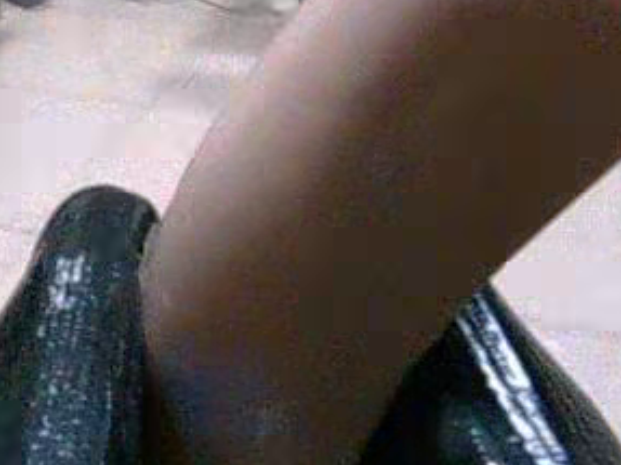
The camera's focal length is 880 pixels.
Prompt: Estimate the distance from the camera to the point at (252, 200).
Response: approx. 6.1 centimeters

Prompt: Please verify whether the lens is less than 4 centimeters from the point at (239, 321). Yes or no?
Response: no

Prompt: Guess how far the point at (126, 347) is from the lens.
Response: approx. 6.4 centimeters

Prompt: Range to the point at (172, 440)?
Response: approx. 7.0 centimeters

